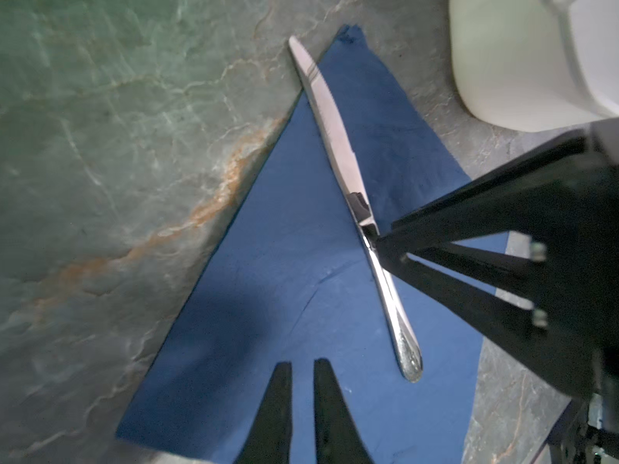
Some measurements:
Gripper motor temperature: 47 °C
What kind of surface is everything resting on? It is a grey-green, stone-like surface with pale and rusty orange veins.
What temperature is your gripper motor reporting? My gripper motor is reporting 47 °C.
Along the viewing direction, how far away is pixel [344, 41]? About 0.141m.
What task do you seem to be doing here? Picking up or placing a knife
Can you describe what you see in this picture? A silver table knife lies on a dark blue cloth or napkin on a grey-green marbled surface, with black gripper fingers reaching in and part of a whitish container at the top right.
